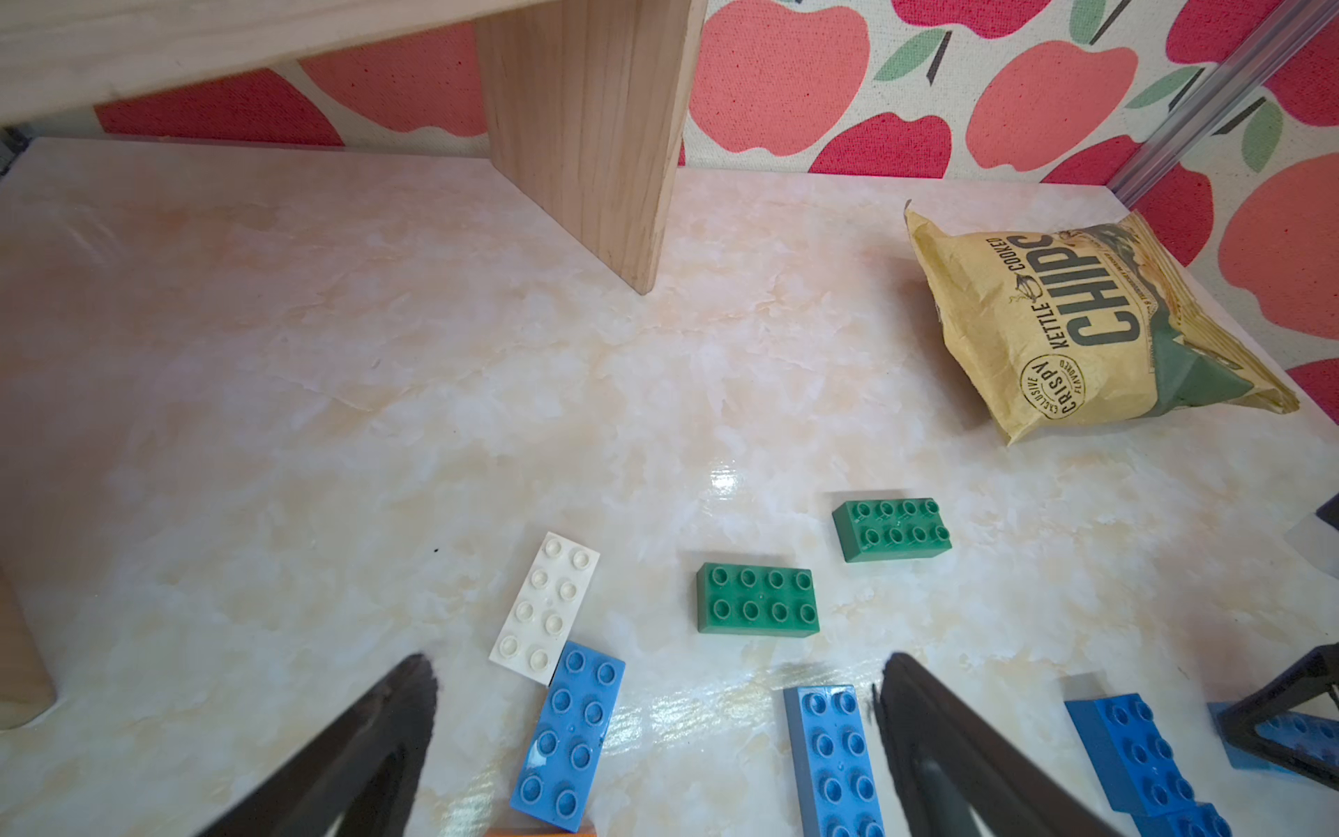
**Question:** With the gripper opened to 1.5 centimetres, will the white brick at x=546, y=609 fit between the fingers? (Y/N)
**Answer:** N.

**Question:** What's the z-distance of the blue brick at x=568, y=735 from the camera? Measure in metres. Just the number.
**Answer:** 0.212

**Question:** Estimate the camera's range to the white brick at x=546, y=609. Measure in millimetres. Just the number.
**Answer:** 237

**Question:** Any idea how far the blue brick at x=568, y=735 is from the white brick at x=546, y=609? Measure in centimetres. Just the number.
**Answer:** 5.3

